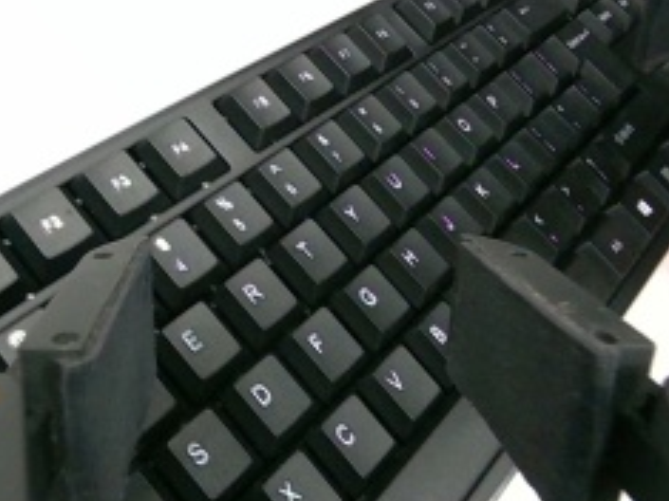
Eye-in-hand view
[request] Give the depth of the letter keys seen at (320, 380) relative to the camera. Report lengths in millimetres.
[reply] 143 millimetres.
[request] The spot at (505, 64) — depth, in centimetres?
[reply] 22.7 centimetres.
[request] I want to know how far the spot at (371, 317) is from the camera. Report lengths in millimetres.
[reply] 154 millimetres.
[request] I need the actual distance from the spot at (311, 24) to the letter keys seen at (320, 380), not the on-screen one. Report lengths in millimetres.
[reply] 141 millimetres.
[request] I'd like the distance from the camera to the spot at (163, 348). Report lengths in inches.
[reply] 5.1 inches.
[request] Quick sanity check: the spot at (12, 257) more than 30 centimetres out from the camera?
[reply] No.
